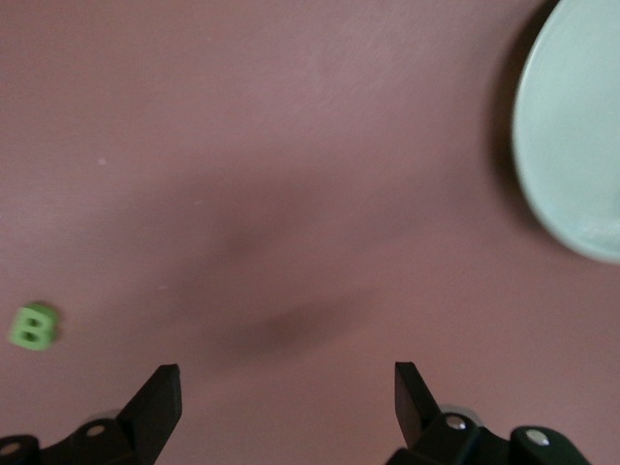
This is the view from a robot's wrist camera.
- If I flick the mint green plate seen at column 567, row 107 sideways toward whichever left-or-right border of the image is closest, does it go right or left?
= right
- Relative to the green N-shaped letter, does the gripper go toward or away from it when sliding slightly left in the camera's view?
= toward
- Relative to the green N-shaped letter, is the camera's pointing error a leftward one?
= no
